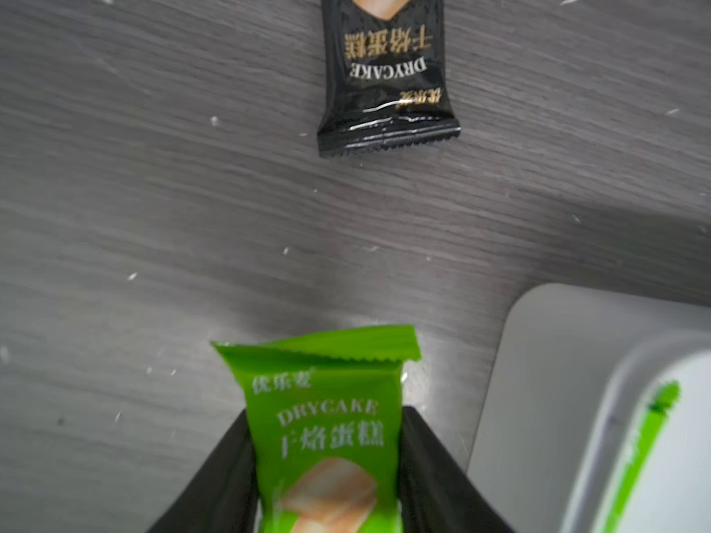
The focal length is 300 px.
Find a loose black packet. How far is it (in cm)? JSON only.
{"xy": [387, 69], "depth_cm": 10.9}
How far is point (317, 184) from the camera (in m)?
0.127
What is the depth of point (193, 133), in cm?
12.2
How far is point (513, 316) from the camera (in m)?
0.137
